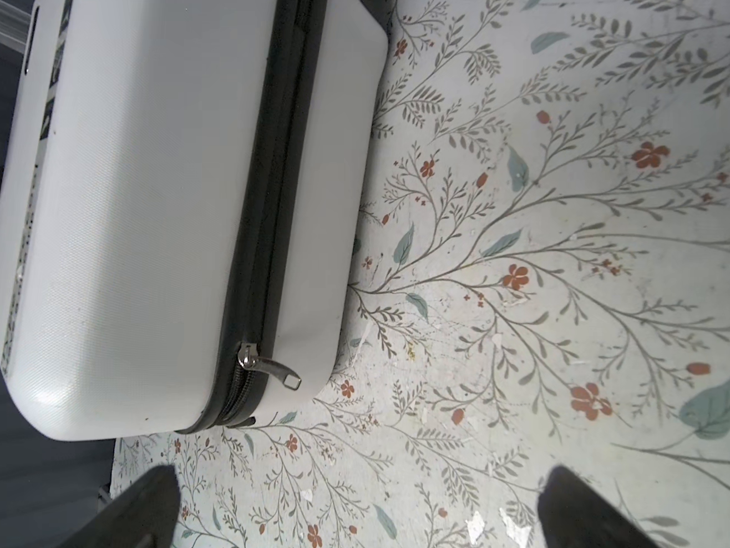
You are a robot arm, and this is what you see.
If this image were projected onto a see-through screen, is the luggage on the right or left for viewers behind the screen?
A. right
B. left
A. right
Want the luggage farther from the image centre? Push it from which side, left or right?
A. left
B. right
B. right
